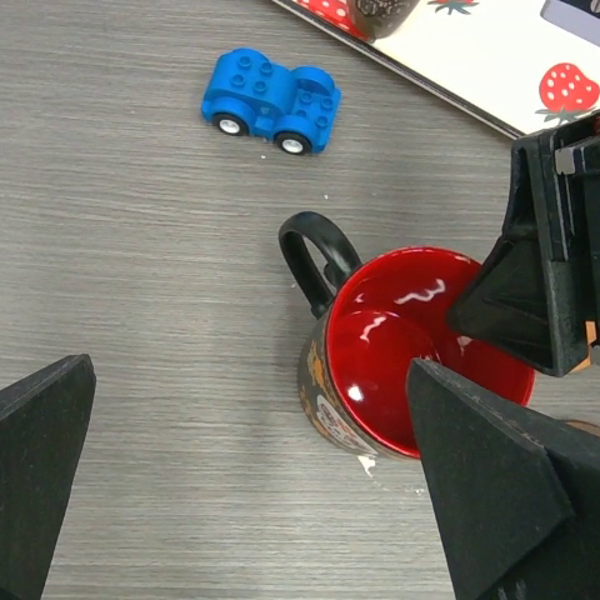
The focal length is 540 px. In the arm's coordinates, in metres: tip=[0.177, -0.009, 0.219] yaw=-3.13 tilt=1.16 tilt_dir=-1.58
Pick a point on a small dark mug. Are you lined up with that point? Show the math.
Small dark mug: at (381, 300)
Spot straight below the gripper: (235, 422)
Gap right in the picture ≈ 0.082 m
Gap up in the picture ≈ 0.064 m
Picture right, in the arm's axes = (cos(yaw), sin(yaw)) = (cos(-3.13), sin(-3.13)) = (-1.000, -0.012)
Picture up, in the arm's axes = (-sin(yaw), cos(yaw)) = (0.012, -1.000)
Move = gap right · picture right + gap up · picture up = 0.082 · (-1.000, -0.012) + 0.064 · (0.012, -1.000) = (-0.081, -0.065) m
New position = tip + move = (0.177, -0.009) + (-0.081, -0.065) = (0.096, -0.074) m
Distance to move = √((-0.081)² + (-0.065)²) = 0.104 m
Lined up (within 0.02 m)? 0.104 ≥ 0.02, so no
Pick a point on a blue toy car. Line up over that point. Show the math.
Blue toy car: at (271, 103)
Spot straight below the gripper: (235, 422)
Gap right in the picture ≈ 0.021 m
Gap up in the picture ≈ 0.214 m
Picture right, in the arm's axes = (cos(yaw), sin(yaw)) = (cos(-3.13), sin(-3.13)) = (-1.000, -0.012)
Picture up, in the arm's axes = (-sin(yaw), cos(yaw)) = (0.012, -1.000)
Move = gap right · picture right + gap up · picture up = 0.021 · (-1.000, -0.012) + 0.214 · (0.012, -1.000) = (-0.018, -0.214) m
New position = tip + move = (0.177, -0.009) + (-0.018, -0.214) = (0.159, -0.223) m
Distance to move = √((-0.018)² + (-0.214)²) = 0.215 m
Already lined up (within 0.02 m)? 0.215 ≥ 0.02, so no
